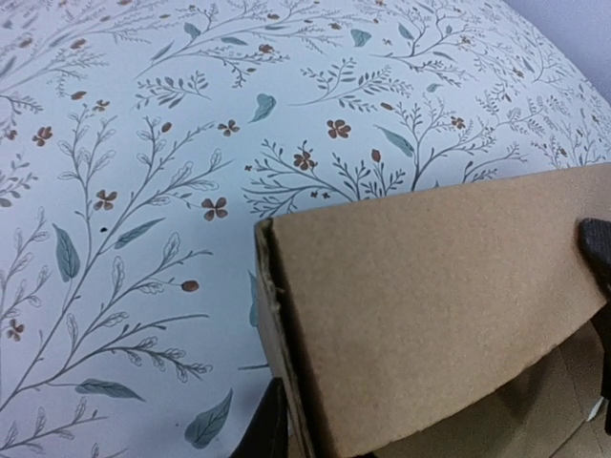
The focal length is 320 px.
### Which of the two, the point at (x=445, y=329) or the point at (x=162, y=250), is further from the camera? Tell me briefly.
The point at (x=162, y=250), I'd say.

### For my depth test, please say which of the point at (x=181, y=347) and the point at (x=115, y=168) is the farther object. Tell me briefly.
the point at (x=115, y=168)

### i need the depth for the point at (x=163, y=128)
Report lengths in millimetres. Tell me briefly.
I'd say 179mm.

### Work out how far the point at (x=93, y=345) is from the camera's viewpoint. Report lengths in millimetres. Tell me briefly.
123mm.

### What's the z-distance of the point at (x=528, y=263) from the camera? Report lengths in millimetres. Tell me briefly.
81mm, roughly.

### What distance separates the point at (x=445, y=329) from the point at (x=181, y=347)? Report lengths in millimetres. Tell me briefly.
roughly 112mm

